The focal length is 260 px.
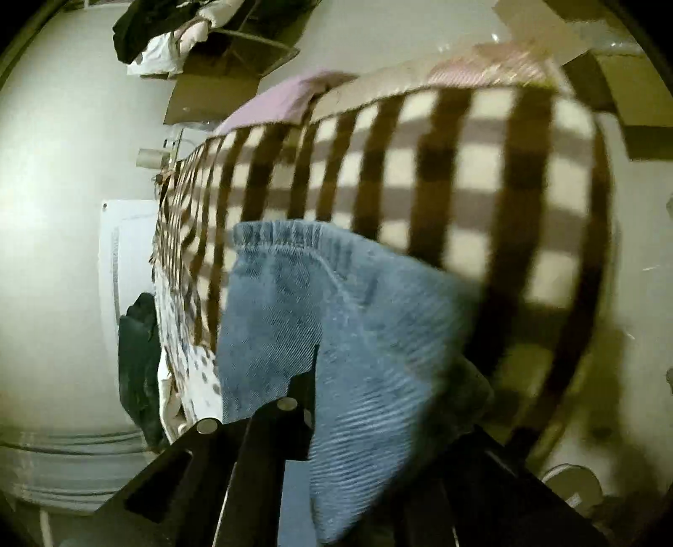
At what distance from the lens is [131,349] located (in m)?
1.107

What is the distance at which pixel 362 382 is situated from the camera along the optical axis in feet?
0.235

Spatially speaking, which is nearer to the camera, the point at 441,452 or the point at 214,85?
the point at 441,452

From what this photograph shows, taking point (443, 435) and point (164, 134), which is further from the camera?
point (164, 134)

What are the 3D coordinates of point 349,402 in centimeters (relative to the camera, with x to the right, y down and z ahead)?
(0.4, 3.4, 7.1)

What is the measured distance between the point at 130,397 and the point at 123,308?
1.953ft

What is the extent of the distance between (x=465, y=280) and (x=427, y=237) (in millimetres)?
17

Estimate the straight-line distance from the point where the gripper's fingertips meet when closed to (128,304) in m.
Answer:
1.793

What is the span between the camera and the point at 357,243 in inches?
3.12

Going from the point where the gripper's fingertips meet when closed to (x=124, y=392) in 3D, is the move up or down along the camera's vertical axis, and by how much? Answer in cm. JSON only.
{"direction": "down", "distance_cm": 59.7}

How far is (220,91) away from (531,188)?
1732mm

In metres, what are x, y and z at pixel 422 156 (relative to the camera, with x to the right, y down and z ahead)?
(0.027, -0.040, 0.069)

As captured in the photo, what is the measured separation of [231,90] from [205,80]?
18.4 centimetres

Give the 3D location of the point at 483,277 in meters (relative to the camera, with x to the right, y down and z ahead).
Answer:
(0.038, -0.002, 0.059)

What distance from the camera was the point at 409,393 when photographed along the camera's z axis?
0.202ft

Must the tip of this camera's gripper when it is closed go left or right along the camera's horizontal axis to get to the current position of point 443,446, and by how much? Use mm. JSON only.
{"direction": "right", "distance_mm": 29}

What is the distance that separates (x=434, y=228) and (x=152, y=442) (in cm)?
161.2

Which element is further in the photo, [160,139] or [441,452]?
[160,139]

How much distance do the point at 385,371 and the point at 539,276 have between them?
4.8cm

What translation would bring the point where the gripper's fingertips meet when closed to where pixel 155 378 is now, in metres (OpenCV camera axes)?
(-0.854, 0.403, 0.829)

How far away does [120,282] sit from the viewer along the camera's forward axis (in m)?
1.252

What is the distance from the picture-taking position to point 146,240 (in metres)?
1.321

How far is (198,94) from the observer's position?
3.433 feet

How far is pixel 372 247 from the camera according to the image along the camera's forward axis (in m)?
0.076

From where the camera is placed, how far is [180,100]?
100.2cm
